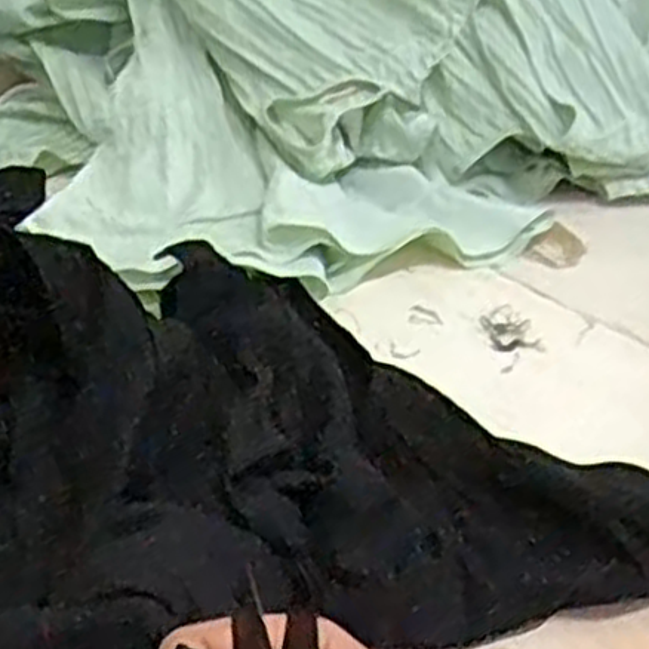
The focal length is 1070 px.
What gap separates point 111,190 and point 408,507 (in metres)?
0.48

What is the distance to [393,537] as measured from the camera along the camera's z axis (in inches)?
22.42

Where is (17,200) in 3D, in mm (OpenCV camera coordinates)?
(-277, -111, 972)

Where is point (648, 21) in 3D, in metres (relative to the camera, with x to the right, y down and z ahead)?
(0.372, -0.348, 1.244)

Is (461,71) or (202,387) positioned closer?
(202,387)

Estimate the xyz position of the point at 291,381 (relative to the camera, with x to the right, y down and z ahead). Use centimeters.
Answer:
(-2.0, 3.4, 63.7)

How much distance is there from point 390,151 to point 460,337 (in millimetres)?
251

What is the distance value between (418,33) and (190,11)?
22.1cm

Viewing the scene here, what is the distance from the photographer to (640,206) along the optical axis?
105.3cm

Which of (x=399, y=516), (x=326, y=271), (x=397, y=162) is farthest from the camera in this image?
(x=397, y=162)

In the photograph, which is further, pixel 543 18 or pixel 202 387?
pixel 543 18

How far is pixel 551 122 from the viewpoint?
102.5 cm

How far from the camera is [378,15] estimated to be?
3.283ft

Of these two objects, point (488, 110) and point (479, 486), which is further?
point (488, 110)

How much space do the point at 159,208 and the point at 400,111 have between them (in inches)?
9.71

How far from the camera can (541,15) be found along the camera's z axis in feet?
3.64

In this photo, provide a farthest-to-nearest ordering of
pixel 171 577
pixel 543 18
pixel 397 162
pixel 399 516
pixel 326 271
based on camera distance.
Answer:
pixel 543 18 > pixel 397 162 > pixel 326 271 > pixel 399 516 > pixel 171 577

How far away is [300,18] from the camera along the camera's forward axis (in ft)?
3.33

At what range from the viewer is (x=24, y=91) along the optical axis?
3.710 ft

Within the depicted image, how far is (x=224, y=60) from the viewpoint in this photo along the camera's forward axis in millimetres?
1022

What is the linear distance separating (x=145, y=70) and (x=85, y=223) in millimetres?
204

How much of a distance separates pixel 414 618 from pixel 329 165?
1.653 feet

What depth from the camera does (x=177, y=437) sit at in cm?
55.9
